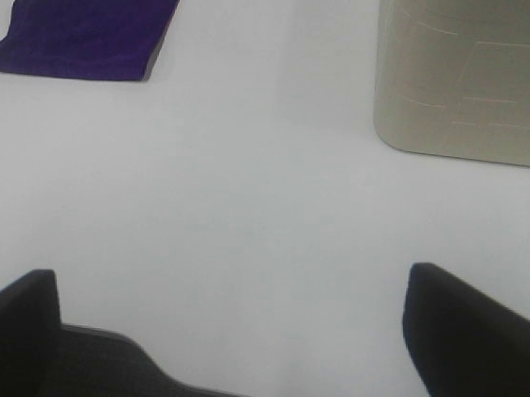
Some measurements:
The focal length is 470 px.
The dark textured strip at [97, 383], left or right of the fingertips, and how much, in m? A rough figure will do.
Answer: Left: 0.09m.
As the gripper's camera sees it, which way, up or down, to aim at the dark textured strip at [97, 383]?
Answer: Down.
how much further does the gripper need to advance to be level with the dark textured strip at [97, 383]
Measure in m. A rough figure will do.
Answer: 0.15m.
